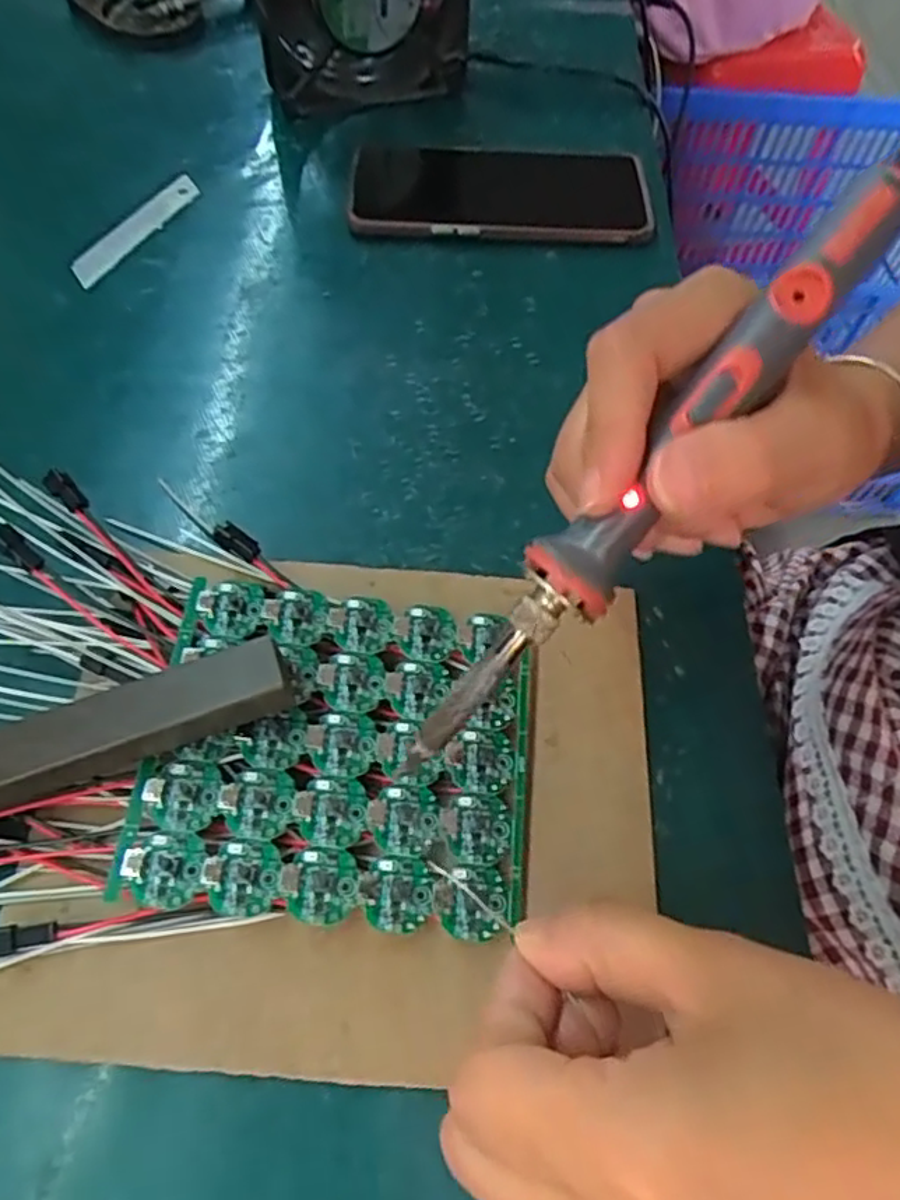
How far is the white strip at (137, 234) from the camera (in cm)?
43.2
